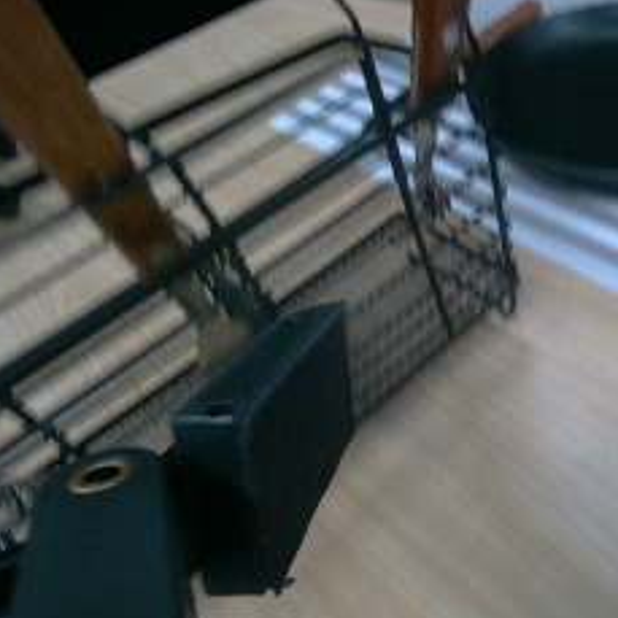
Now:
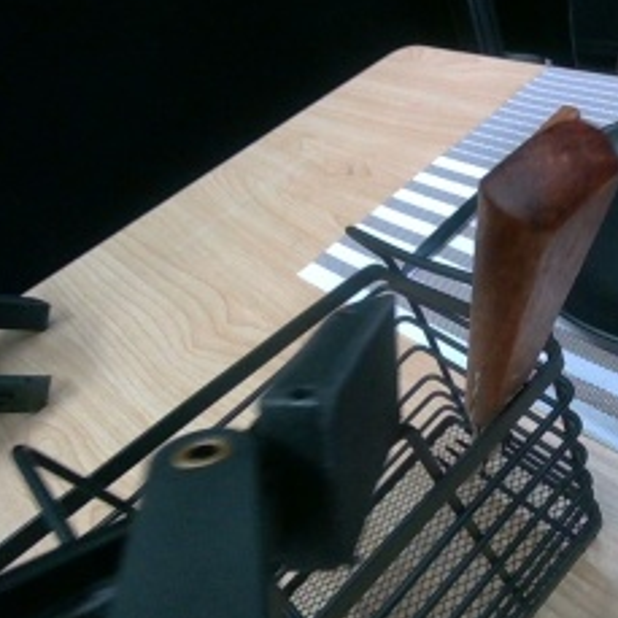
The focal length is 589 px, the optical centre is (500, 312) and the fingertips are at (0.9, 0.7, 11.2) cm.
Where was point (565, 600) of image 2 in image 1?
[487, 353]
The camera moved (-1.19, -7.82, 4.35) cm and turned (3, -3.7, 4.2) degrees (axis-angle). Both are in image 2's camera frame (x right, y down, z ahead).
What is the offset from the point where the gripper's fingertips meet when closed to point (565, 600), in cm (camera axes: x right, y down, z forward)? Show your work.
In image 1: (487, 353)
Lens distortion: small
With the camera's turn undone = (487, 353) rotated by (-3, 3.7, -4.2) degrees = (529, 384)
Disparity in y = 384 − 600 = -216 px
Pixels from centre = 384 − 312 = 72 px
Depth = (focal length × move down − pixels from centre × move ahead) ÷ disparity = (589 × (-7.82) − 72 × 4.35) ÷ (-216) = (-4605.98 − 313.2) ÷ (-216) = -4919.18 ÷ (-216) = 22.8 cm
Right of the camera = (x − centre x) × depth ÷ focal length = (565 − 500) × 22.8 ÷ 589 = 2.5 cm
Down from the camera = (y − centre y) × depth ÷ focal length = (600 − 312) × 22.8 ÷ 589 = 11.1 cm
From the fingertips = (right, down, depth) − fingertips = (2.5, 11.1, 22.8) − (0.9, 0.7, 11.2) = (1.6, 10.4, 11.6) cm
Between the fingers? no
